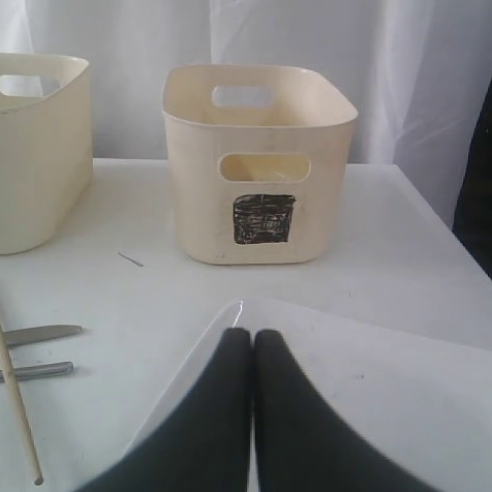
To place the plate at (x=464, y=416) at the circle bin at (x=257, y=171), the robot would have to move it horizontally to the left in the image.
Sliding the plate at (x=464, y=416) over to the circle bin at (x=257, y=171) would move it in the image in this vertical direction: up.
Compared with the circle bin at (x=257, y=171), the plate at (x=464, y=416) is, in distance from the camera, closer.
